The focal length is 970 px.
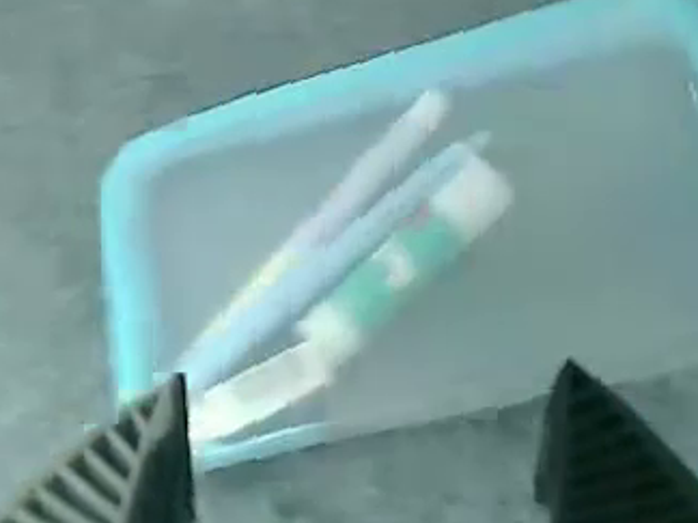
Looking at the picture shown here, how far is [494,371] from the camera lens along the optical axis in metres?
0.307

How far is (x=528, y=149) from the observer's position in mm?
323

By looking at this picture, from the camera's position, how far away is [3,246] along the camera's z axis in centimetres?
34.5

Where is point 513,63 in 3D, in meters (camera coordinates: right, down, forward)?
(0.055, -0.066, 0.330)

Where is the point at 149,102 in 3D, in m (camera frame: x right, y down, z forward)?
(-0.073, -0.059, 0.354)

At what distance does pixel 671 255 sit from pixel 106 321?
0.608ft

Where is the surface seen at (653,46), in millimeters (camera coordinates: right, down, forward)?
(98, -69, 320)

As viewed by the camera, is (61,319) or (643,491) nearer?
(643,491)

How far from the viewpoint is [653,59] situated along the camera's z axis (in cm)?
31.9

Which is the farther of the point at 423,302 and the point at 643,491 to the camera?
the point at 423,302

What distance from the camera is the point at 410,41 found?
0.346m

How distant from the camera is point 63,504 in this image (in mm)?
100

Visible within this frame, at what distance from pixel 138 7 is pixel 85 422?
158 mm

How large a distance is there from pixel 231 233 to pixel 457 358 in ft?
0.290

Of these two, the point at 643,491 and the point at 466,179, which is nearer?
the point at 643,491

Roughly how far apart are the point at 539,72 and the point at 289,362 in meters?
0.127

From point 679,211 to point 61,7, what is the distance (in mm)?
238

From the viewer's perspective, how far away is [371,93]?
0.339m

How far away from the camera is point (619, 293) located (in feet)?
1.006

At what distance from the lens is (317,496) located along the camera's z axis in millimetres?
304

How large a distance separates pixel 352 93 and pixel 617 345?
0.402ft
